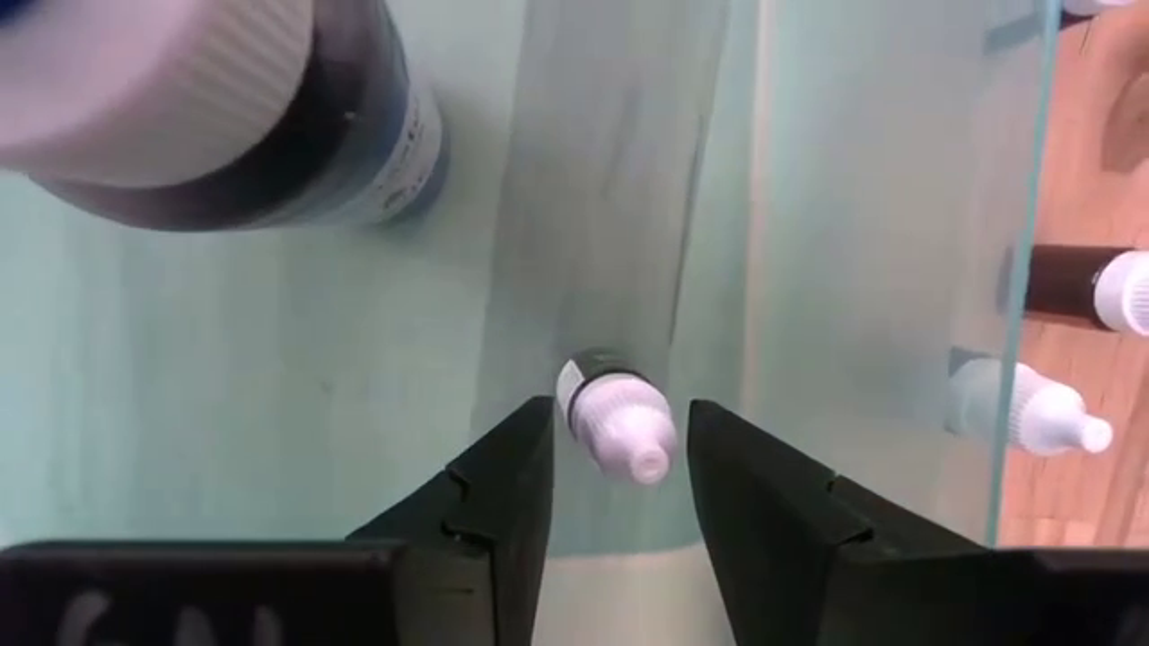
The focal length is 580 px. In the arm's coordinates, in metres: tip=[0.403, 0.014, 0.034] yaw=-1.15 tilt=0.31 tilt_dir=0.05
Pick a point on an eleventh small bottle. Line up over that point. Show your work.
Eleventh small bottle: pixel (611, 411)
Spot straight below the gripper: (633, 429)
Offset right in the image ≈ -0.007 m
Offset up in the image ≈ 0.006 m
Image right, in the arm's axes = (cos(yaw), sin(yaw)) = (cos(-1.15), sin(-1.15)) = (0.408, -0.913)
Image up, in the arm's axes = (-sin(yaw), cos(yaw)) = (0.913, 0.408)
Move = offset right * image right + offset up * image up = -0.007 * (0.408, -0.913) + 0.006 * (0.913, 0.408) = (0.003, 0.009) m
New position = tip + move = (0.403, 0.014) + (0.003, 0.009) = (0.406, 0.023) m
Length of the move = sqrt(0.003^2 + 0.009^2) = 0.009 m
Already lined up (within 0.02 m)? 0.009 < 0.02, so yes
